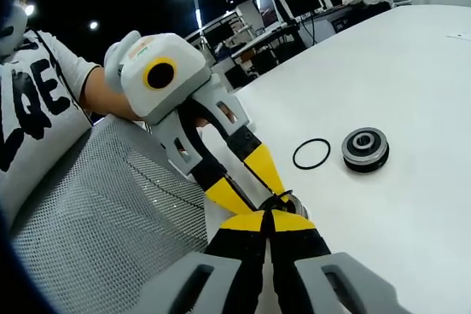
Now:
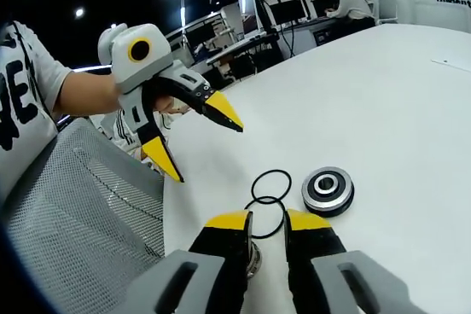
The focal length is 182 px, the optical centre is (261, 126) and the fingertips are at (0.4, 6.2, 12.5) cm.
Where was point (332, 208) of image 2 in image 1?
[370, 162]
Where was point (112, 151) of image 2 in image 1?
[148, 142]
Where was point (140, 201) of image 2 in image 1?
[178, 187]
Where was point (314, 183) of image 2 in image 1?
[352, 141]
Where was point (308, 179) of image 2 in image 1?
[346, 140]
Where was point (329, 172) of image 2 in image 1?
[365, 131]
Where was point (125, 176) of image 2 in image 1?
[162, 164]
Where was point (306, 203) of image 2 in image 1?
[347, 159]
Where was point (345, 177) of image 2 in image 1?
[380, 135]
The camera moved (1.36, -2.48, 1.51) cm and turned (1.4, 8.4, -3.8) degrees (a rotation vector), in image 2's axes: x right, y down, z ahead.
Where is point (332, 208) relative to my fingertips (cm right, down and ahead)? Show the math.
Match in image 1: (370, 162)
Lens distortion: too large to triangulate
Depth ≈ 11.9 cm
Right of the camera ≈ 5.3 cm
Down from the camera ≈ 6.2 cm
From the fingertips = (right, down, depth) - fingertips = (5.3, 6.2, 11.9) - (0.4, 6.2, 12.5) = (4.9, 0.0, -0.6) cm
Is that point where the fingertips would close? maybe
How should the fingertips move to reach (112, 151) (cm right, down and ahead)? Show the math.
Match in image 1: (148, 142)
Lens distortion: too large to triangulate
Depth ≈ 21.9 cm
Right of the camera ≈ -24.4 cm
Down from the camera ≈ 4.1 cm
From the fingertips = (right, down, depth) - fingertips = (-24.4, 4.1, 21.9) - (0.4, 6.2, 12.5) = (-24.8, -2.1, 9.4) cm
Is that point where the fingertips would close? no
